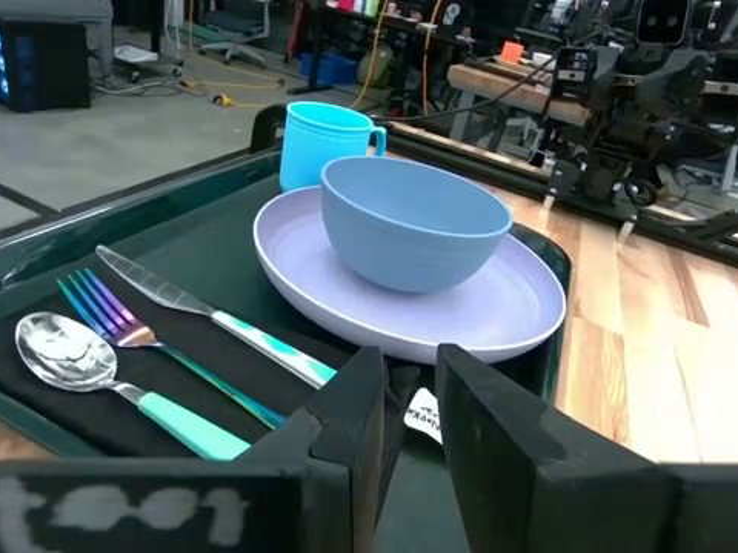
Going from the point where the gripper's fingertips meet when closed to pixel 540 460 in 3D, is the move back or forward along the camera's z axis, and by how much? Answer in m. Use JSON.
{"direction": "back", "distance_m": 0.050}

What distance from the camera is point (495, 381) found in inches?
3.32

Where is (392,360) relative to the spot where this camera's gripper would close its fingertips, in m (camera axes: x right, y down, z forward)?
(0.005, 0.035, 0.216)

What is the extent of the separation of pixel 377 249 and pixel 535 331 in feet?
0.450

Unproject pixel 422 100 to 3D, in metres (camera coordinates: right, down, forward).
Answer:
(0.371, -1.233, 3.496)

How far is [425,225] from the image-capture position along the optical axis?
1.497 feet

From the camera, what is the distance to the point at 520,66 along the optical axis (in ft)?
6.847

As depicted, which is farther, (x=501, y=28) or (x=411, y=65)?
(x=411, y=65)

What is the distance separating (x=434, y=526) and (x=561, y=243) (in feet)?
1.478

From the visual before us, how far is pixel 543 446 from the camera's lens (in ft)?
0.205

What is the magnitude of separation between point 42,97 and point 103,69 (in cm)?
70.9

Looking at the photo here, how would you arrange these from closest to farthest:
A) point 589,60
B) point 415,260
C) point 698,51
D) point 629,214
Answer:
point 415,260
point 698,51
point 589,60
point 629,214

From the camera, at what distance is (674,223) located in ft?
2.257

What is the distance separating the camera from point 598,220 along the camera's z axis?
71.1 cm

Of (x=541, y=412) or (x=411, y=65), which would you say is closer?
(x=541, y=412)

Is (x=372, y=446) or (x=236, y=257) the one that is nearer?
(x=372, y=446)

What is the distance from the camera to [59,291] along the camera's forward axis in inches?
12.61

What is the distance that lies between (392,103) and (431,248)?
134.36 inches

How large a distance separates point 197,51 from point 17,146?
2.844 metres

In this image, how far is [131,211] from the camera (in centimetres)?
40.8

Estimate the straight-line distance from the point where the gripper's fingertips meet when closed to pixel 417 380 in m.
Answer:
0.210

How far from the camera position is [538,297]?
427 millimetres

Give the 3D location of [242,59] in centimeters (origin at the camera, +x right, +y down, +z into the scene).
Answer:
(-132.0, -226.1, 517.8)

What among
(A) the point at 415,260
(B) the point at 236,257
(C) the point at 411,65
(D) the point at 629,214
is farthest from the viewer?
(C) the point at 411,65

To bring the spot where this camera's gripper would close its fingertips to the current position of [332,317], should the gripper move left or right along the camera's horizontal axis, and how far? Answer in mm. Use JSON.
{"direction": "left", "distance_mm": 33}

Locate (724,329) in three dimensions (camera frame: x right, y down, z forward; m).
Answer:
(0.359, 0.054, 0.496)

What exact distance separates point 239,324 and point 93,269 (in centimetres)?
11.8
